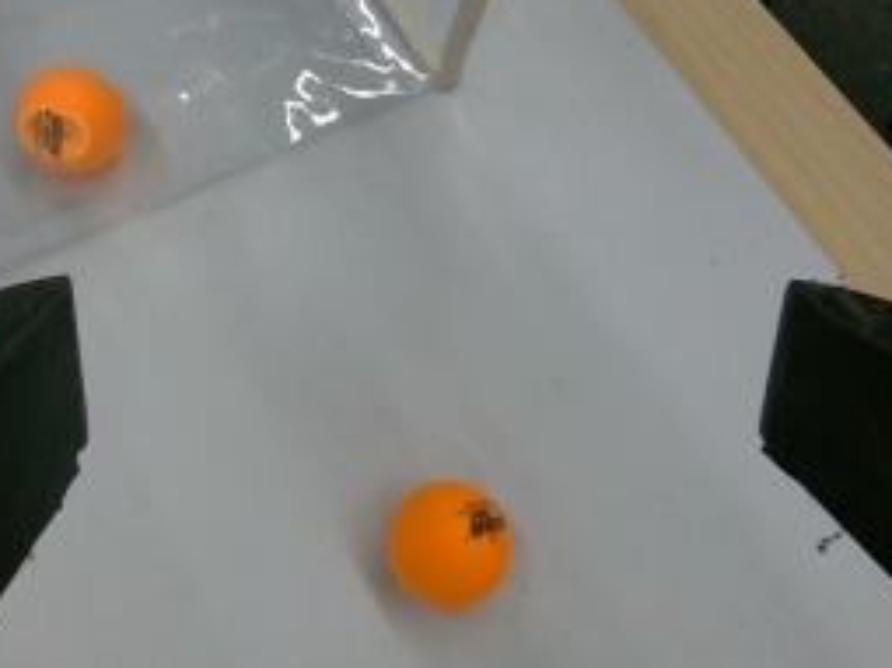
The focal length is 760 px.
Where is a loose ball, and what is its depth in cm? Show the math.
Position in the image: (449, 540)
Opposite edges: (403, 499), (494, 590)
Span in pixels = sqrt((494 - 403)^2 + (590 - 499)^2) = 129 px
True span: about 3.9 cm
Distance = focal length * true span / span in pixels = 760 * 3.9 / 129 = 23.0 cm
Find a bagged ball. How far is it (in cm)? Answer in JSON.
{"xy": [71, 124], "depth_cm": 27.5}
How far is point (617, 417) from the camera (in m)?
0.293
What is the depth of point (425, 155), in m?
0.326
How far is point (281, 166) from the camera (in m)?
0.316
